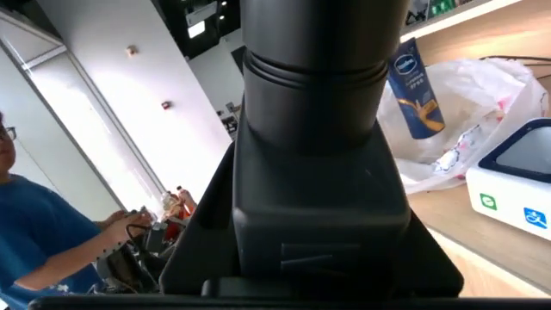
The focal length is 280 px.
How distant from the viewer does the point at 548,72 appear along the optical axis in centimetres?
57.2

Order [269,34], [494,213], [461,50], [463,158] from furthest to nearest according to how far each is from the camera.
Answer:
[461,50]
[463,158]
[494,213]
[269,34]

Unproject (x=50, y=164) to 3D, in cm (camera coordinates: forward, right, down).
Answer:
(203.9, -163.5, 7.0)

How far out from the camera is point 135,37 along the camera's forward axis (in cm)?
278.2

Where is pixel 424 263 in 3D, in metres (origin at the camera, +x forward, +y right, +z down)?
(0.071, 0.038, 0.028)

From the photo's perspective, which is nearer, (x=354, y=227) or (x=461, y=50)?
(x=354, y=227)

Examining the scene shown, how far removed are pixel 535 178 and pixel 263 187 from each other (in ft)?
0.912

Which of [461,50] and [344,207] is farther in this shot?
[461,50]

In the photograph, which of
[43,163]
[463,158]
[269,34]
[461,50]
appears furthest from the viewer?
[43,163]

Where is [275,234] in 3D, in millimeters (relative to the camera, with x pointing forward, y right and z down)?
(62, 0, 17)

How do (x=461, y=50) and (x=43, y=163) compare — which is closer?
(x=461, y=50)

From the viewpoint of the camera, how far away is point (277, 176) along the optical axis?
6.6 cm

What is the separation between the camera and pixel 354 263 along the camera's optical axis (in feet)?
0.223

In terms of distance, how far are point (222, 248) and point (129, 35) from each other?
3.284 metres

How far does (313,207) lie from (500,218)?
30.0 cm

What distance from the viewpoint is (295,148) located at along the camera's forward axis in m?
0.070

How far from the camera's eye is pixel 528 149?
0.267m

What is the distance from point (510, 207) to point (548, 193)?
0.131 feet

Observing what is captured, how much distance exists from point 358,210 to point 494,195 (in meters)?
0.284

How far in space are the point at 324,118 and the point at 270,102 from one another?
0.51 inches

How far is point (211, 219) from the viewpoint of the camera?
0.081 m

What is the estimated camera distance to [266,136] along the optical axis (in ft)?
0.238

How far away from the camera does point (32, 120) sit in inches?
78.71
